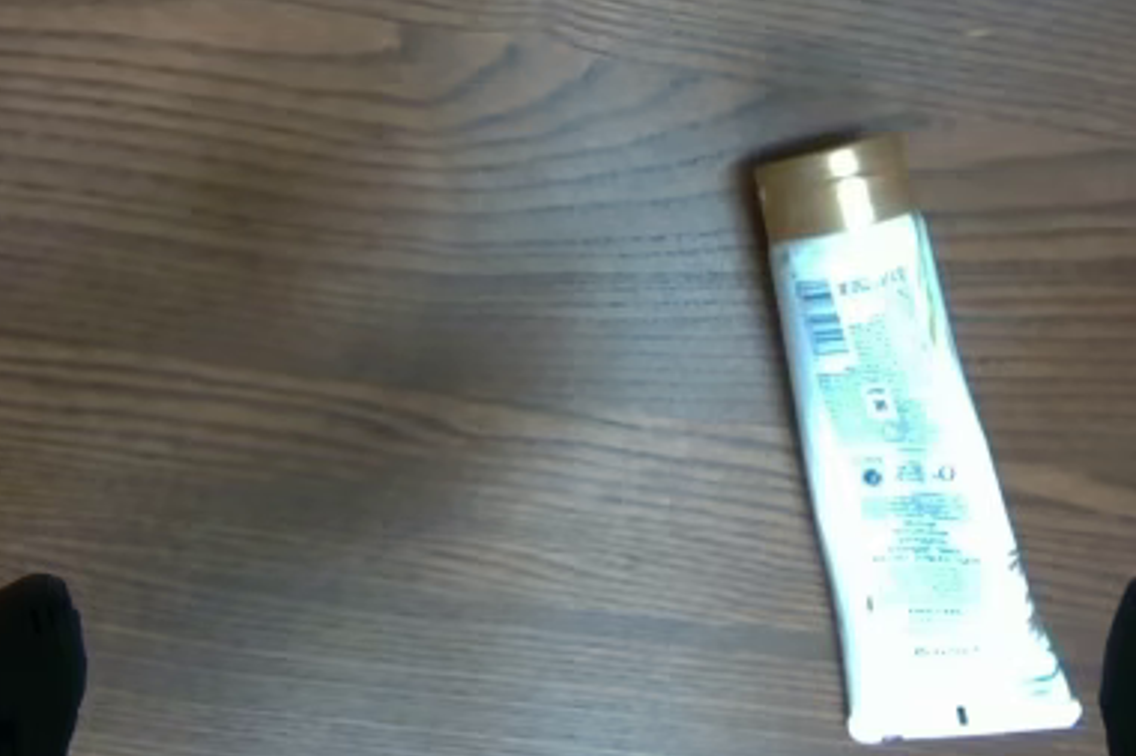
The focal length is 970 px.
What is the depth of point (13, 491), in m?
0.326
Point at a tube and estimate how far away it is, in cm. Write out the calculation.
Position in the image: (949, 658)
Edges: (865, 138), (967, 733)
Apparent size = sqrt((967 - 865)^2 + (733 - 138)^2) = 604 px
Physical size ≈ 20.1 cm
Depth = focal length * physical size / apparent size = 970 * 20.1 / 604 = 32.3 cm
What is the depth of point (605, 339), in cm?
33.8
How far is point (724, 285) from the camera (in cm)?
34.0
